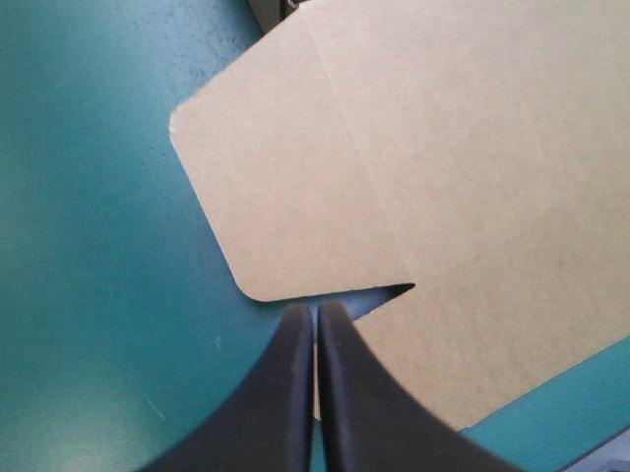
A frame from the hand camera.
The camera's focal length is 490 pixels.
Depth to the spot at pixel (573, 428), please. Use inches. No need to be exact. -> The camera is 13 in from the spot at pixel (573, 428).
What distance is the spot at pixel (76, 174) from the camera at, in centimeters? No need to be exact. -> It's roughly 36 cm from the lens.
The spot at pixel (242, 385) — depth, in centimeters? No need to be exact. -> The spot at pixel (242, 385) sits about 8 cm away.
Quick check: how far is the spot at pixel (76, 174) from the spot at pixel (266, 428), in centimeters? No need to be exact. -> Best guess: 34 cm.
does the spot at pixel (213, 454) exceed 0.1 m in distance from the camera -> No
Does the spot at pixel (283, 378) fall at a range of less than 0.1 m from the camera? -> Yes
